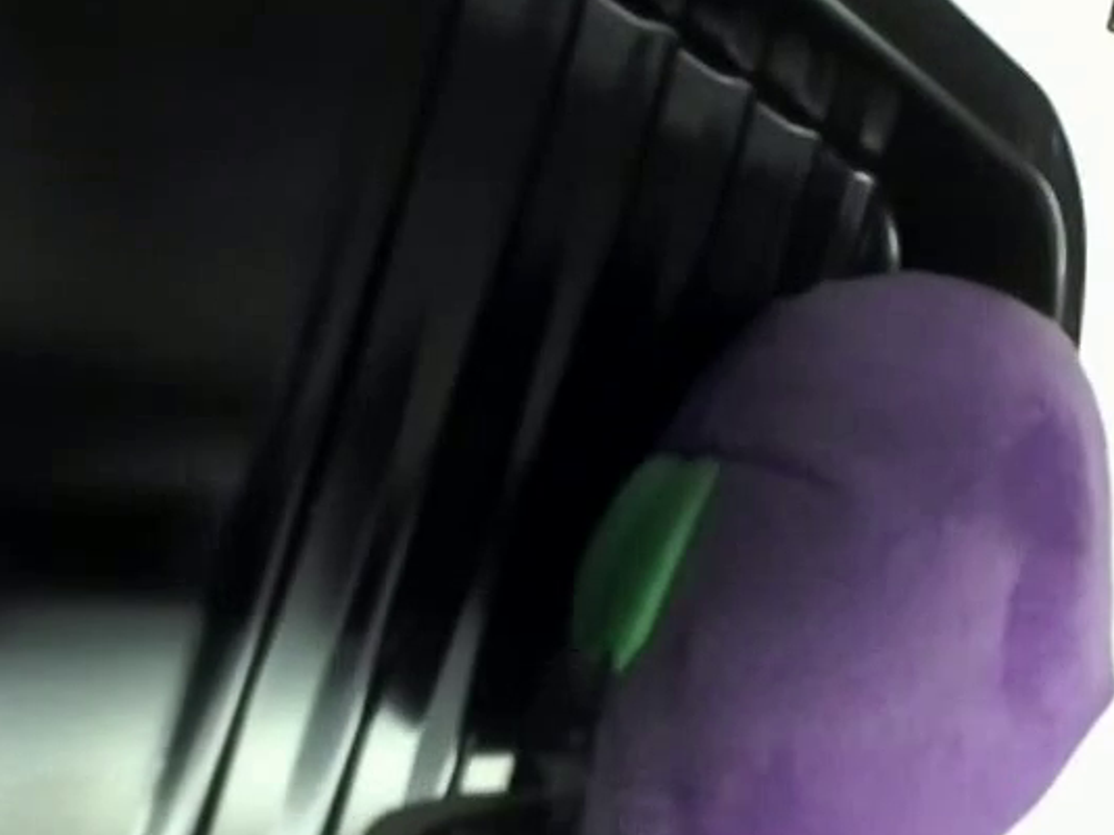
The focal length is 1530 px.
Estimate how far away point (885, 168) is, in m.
0.23
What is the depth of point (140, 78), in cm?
14.4
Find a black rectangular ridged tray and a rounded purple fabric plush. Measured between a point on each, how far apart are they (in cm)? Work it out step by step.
Black rectangular ridged tray: pixel (13, 270), depth: about 14.0 cm
Rounded purple fabric plush: pixel (879, 602), depth: about 17.2 cm
Difference in the image plane: about 8.8 cm
Depth difference = 17.2 - 14.0 = 3.2 cm
Total distance = sqrt(difference in the image plane^2 + depth difference^2) = sqrt(8.8^2 + 3.2^2) = 9.4 cm
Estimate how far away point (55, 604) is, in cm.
15.1
